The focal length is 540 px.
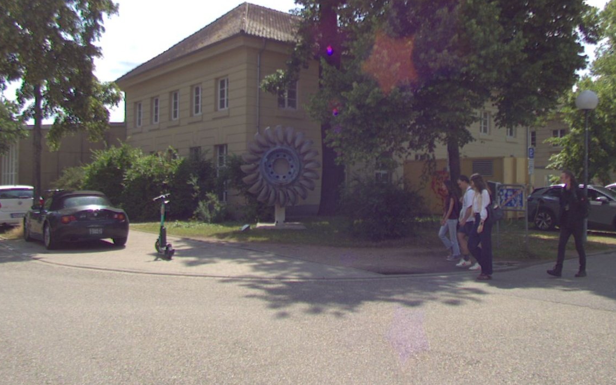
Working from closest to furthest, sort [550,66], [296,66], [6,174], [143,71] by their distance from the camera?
[550,66] < [296,66] < [143,71] < [6,174]

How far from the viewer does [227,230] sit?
1697 cm

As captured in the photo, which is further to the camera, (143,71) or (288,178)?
(143,71)

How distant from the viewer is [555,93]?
16.8m

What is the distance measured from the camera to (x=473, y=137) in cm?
1546

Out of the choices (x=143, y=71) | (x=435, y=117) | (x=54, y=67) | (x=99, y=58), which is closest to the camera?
(x=435, y=117)

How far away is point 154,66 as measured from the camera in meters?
30.4

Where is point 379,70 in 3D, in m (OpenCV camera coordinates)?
(1.74, -2.90, 13.09)

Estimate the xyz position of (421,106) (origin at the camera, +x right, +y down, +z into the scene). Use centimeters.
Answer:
(334, -244, 1576)

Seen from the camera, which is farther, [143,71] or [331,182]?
[143,71]

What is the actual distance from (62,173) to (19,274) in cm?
1983

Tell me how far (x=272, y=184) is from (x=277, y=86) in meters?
6.77

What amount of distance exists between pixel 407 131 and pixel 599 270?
17.5 ft

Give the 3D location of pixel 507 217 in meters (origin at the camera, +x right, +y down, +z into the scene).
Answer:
(3.25, 0.39, 8.74)

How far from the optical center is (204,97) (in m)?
27.0

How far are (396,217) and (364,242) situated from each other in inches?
46.4

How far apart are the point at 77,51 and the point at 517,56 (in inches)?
483

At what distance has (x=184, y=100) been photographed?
28.7 metres

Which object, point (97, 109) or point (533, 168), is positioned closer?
point (97, 109)

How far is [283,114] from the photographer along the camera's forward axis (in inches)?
993

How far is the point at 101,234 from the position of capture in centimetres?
1266

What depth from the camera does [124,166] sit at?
22349mm

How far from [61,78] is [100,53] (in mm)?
2190
